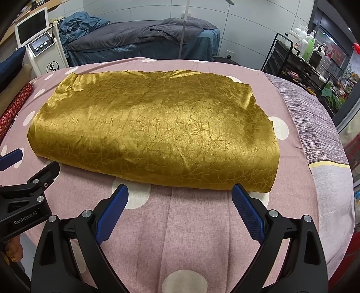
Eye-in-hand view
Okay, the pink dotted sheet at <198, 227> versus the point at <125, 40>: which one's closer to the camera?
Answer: The pink dotted sheet at <198, 227>
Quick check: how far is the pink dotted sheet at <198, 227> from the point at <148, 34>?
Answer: Around 99.0 cm
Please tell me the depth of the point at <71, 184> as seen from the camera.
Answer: Around 20.9 cm
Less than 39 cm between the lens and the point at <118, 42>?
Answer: Nope
